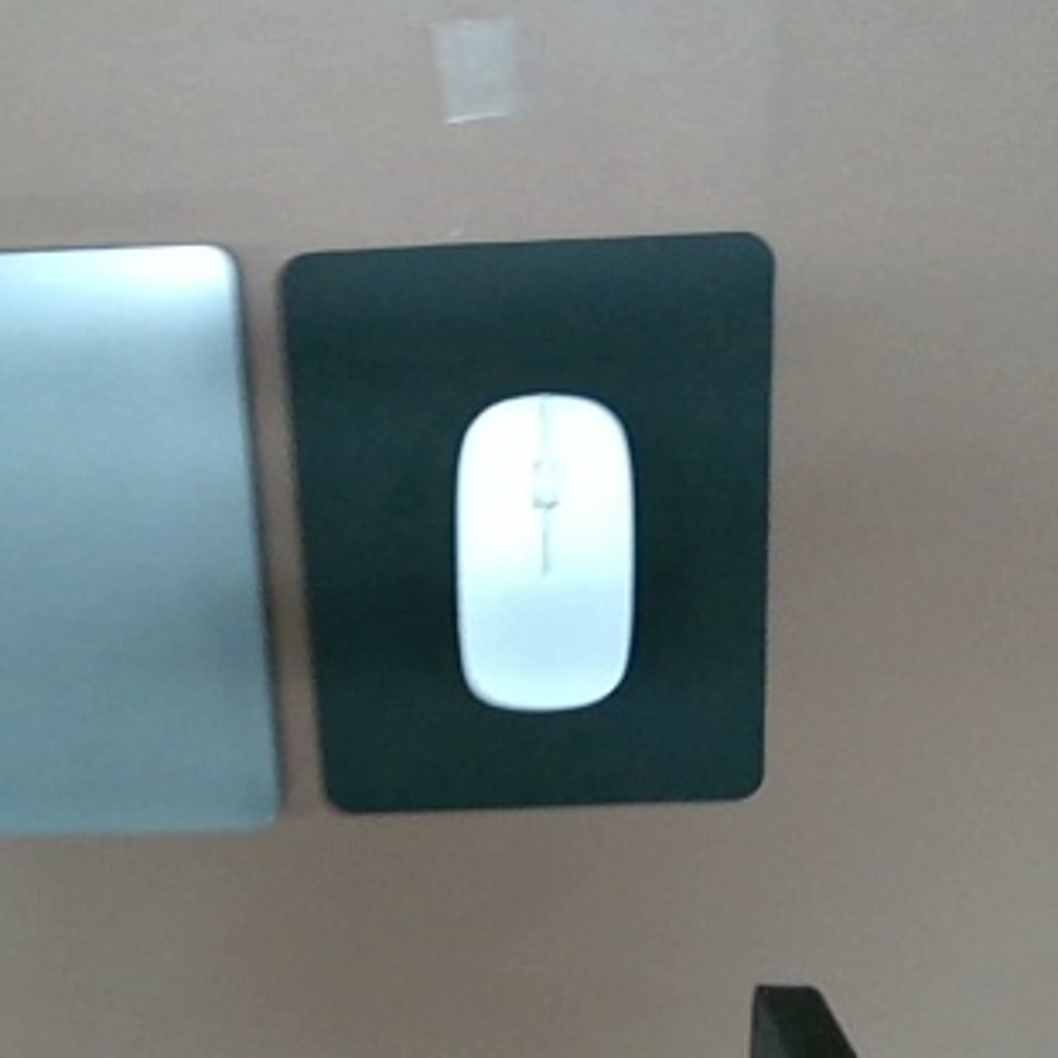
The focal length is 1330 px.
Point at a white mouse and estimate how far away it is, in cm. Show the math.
Location: (547, 465)
Edge pixels: (544, 394), (544, 711)
Span in pixels = 711 − 394 = 317 px
Real span ≈ 11.4 cm
Depth = focal length × real span / span in pixels = 1330 × 11.4 / 317 = 47.8 cm
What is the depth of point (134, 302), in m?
0.43
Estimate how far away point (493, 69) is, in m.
0.41
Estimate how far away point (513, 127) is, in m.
0.42
